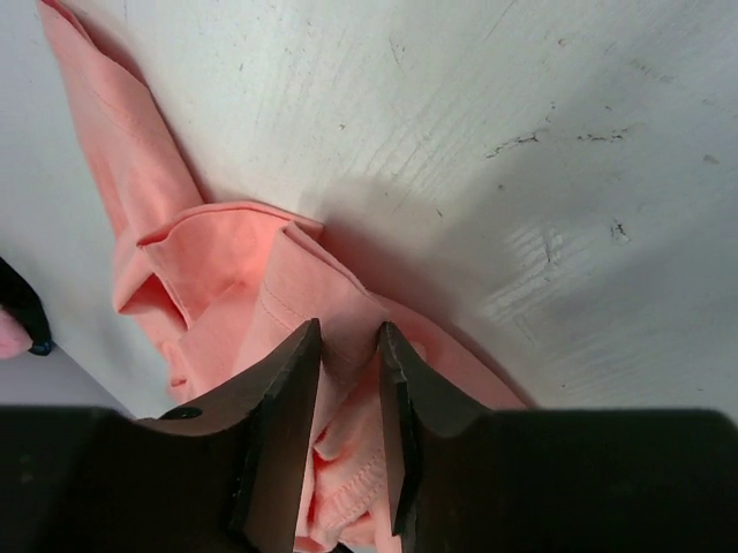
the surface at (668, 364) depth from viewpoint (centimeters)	13.6
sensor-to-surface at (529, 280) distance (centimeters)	14.6
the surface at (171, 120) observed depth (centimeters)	20.2
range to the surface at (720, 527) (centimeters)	3.1
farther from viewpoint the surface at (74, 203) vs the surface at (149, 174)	surface at (74, 203)
